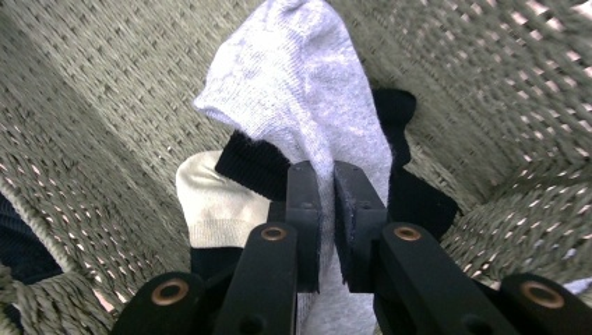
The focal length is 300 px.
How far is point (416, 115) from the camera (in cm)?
22.3
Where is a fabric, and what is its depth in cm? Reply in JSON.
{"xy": [225, 208], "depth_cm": 20.4}
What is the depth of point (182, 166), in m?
0.21
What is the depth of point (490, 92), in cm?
18.9
